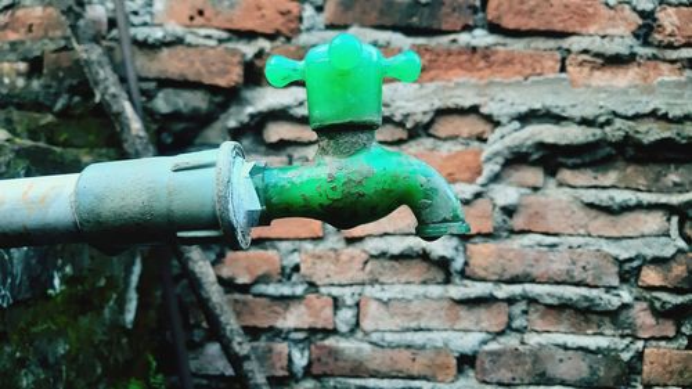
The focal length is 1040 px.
Prompt: What's the end-to-end length of the tap spout? Answer in centimeters.
Response: 7.9 centimeters.

Prompt: Measure longest side of the green cross-shaped handle near 343,79. Answer in centimeters.
Response: 5.6 centimeters.

